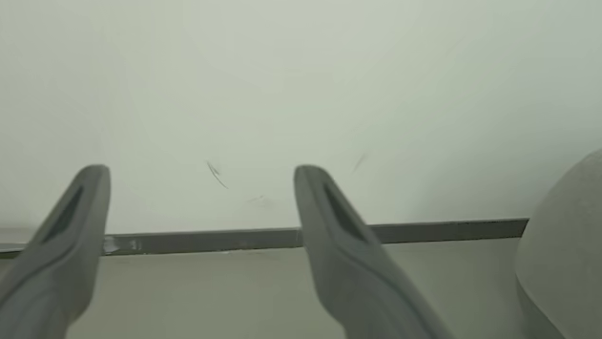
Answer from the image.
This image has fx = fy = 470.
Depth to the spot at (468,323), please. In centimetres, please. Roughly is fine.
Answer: 85cm
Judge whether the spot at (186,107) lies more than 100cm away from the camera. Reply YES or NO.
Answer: NO
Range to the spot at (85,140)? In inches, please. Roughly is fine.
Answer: 30in
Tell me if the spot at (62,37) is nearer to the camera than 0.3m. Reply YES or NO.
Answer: NO
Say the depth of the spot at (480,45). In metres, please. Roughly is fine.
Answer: 0.83m
